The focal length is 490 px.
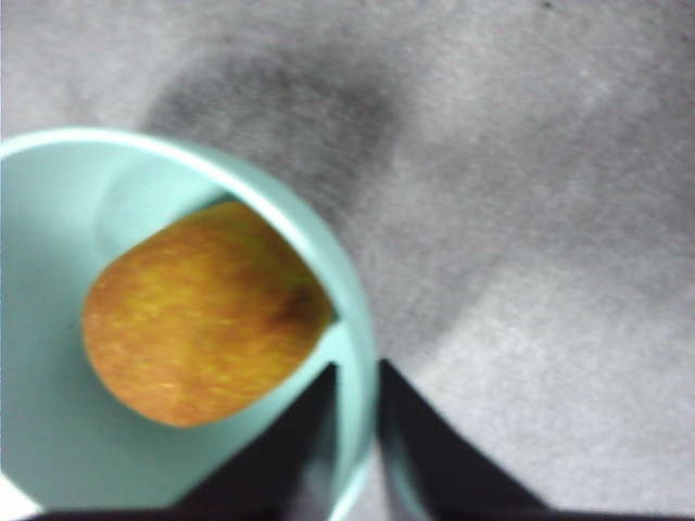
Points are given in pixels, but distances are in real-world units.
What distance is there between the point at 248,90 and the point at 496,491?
0.402 feet

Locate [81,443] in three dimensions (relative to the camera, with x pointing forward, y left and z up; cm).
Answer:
(15.1, 8.4, -5.7)

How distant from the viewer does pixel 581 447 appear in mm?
166

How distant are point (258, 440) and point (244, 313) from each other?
40 millimetres

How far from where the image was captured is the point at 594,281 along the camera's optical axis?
0.146 m

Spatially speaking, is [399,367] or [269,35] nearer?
[269,35]

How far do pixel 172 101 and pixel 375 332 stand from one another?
0.317ft

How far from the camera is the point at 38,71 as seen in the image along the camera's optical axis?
15.3 cm

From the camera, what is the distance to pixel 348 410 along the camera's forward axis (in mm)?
138

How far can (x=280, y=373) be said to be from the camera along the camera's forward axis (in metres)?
0.127

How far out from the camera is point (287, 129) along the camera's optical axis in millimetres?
146

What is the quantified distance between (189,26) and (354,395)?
0.116m

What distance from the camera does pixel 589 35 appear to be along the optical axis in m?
0.125

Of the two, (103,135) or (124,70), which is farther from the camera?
(124,70)

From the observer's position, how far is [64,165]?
0.120 m

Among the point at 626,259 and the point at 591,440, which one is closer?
the point at 626,259

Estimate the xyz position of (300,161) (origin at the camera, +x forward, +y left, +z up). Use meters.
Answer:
(0.149, 0.017, 0.030)

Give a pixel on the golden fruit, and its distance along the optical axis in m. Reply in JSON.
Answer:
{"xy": [201, 315], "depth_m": 0.117}
